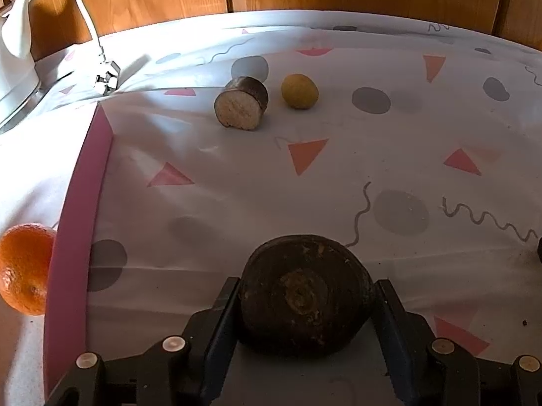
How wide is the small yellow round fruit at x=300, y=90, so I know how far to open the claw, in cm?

2.7 cm

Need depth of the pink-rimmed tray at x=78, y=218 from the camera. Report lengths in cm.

11.5 cm

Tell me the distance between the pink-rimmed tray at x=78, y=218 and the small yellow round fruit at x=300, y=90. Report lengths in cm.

16.5 cm

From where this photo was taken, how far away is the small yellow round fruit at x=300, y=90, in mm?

208 mm

